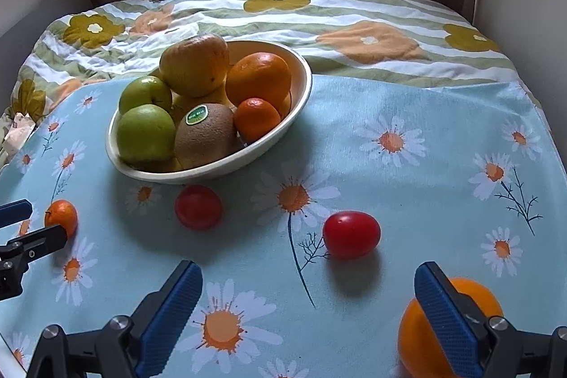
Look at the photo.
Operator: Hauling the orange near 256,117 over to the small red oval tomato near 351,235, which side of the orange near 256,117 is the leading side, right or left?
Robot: right
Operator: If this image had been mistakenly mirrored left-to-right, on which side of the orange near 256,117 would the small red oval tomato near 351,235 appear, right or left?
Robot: left
